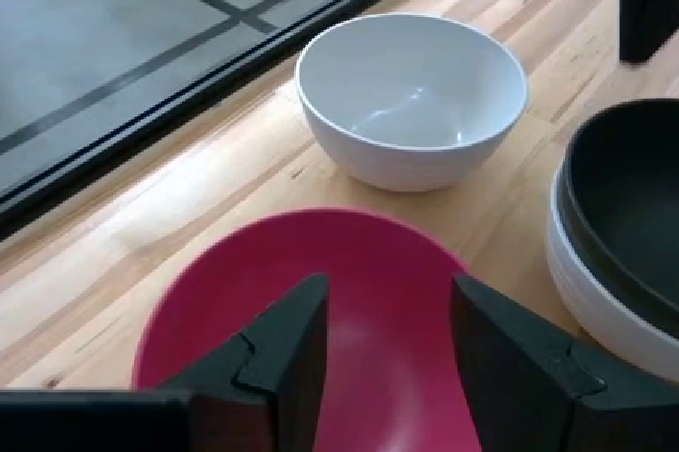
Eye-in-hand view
> Assume the gripper stays where it is. Does the white bowl at x=412, y=83 need to move right to align with it? Format: JSON
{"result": false}
> Measured from the camera, is the white bowl at x=412, y=83 farther or closer than the red bowl at x=395, y=428? Format: JSON
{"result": "farther"}
> quick one: in the image, would the white bowl at x=412, y=83 go down or up to get to the red bowl at x=395, y=428? Format: JSON
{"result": "down"}
